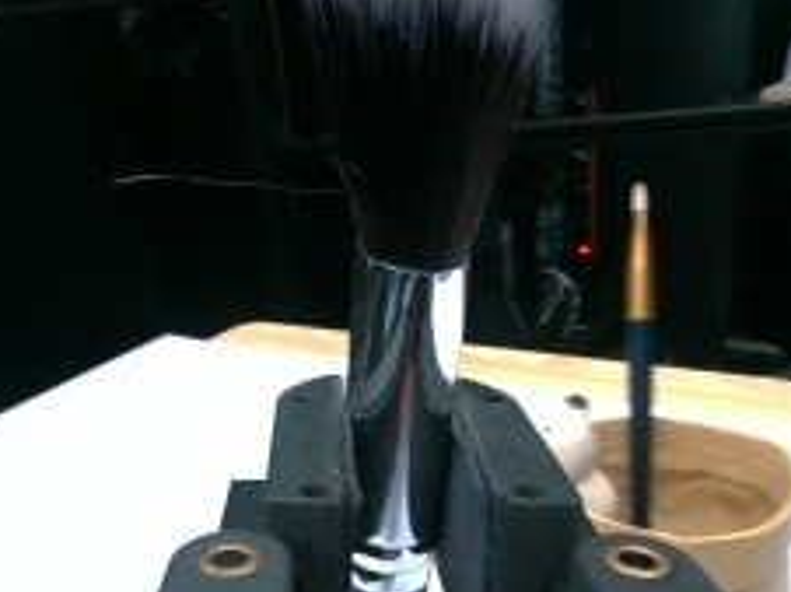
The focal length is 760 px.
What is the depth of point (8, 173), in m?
1.239
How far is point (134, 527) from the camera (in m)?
0.407
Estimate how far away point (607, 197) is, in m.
1.890
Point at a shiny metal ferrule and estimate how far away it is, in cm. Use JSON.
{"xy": [404, 299], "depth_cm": 8.6}
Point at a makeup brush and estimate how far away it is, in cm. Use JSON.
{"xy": [425, 54], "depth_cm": 6.8}
